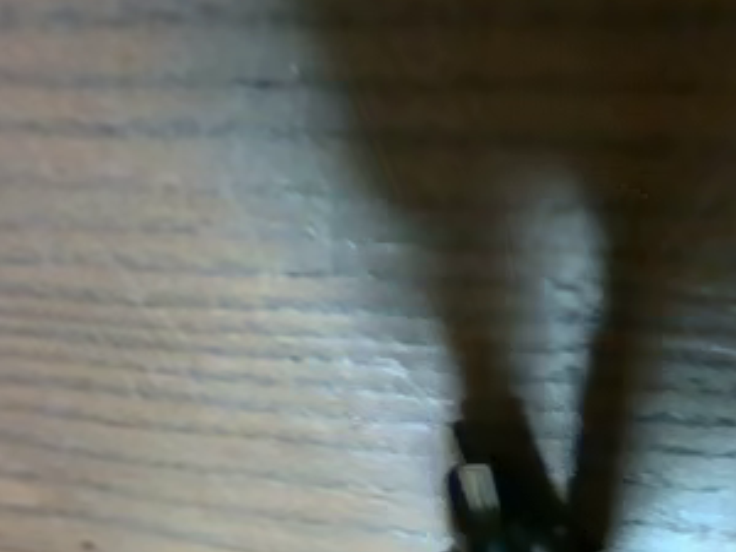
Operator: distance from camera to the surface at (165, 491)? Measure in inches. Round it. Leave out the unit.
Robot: 4
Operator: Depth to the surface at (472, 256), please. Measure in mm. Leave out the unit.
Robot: 65
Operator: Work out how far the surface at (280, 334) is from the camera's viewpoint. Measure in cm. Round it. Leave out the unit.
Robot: 8
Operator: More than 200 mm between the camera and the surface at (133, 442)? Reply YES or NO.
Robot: NO
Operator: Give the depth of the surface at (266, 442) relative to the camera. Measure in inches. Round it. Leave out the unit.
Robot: 3
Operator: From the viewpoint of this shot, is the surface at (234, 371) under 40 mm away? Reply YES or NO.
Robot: NO
